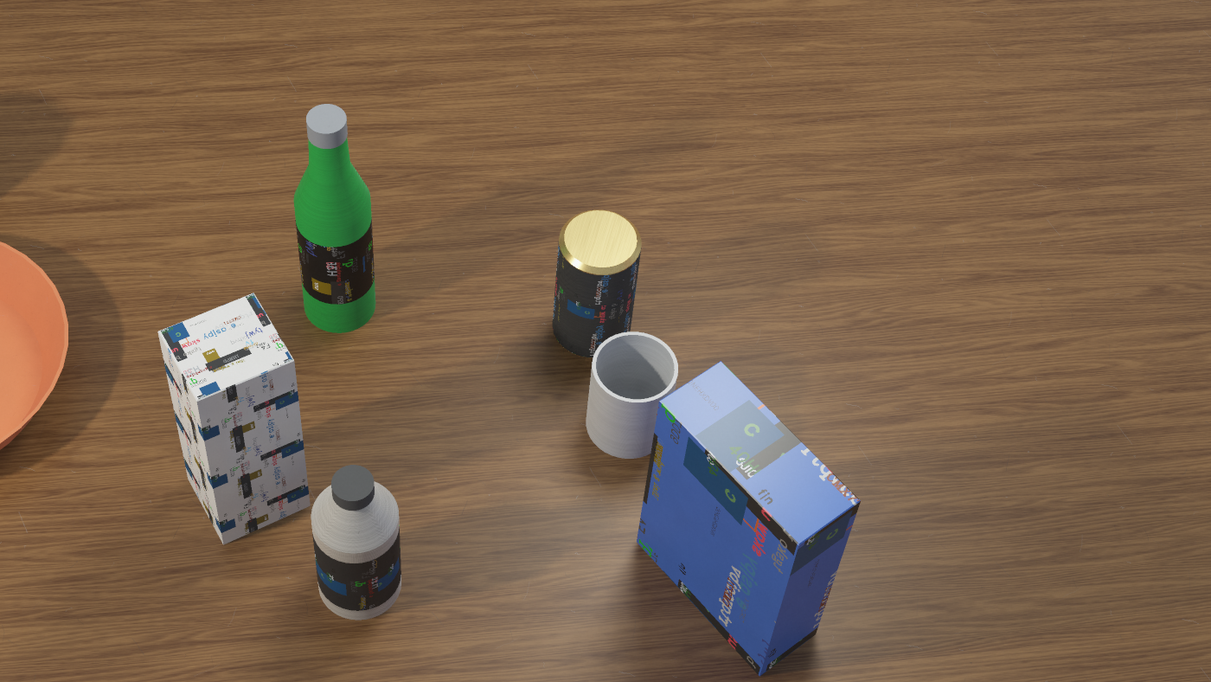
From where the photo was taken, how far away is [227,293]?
5.317 feet

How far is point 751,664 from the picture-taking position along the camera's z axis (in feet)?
4.745

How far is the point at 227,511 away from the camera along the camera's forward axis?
4.746 ft

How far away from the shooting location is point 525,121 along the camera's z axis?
1.758 meters

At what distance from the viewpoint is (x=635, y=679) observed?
4.716 ft

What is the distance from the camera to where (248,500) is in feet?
4.761

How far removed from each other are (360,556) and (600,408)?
0.243 metres

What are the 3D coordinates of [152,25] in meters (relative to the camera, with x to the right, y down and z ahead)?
(-0.423, -0.295, 1.796)

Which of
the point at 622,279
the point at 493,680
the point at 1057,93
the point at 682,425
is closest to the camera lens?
the point at 682,425

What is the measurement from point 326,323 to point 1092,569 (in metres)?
0.651

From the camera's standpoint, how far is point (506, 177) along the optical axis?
1.717m

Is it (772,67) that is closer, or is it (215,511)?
(215,511)

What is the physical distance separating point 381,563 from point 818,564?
316 mm

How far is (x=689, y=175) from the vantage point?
173.3 cm

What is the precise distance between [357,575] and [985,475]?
0.522 m

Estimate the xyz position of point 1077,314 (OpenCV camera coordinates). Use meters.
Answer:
(0.410, -0.023, 1.670)

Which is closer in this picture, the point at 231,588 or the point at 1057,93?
the point at 231,588

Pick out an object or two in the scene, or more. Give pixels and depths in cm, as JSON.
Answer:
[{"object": "can", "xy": [595, 279], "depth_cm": 151.6}, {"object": "mug", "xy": [631, 378], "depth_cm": 157.3}]
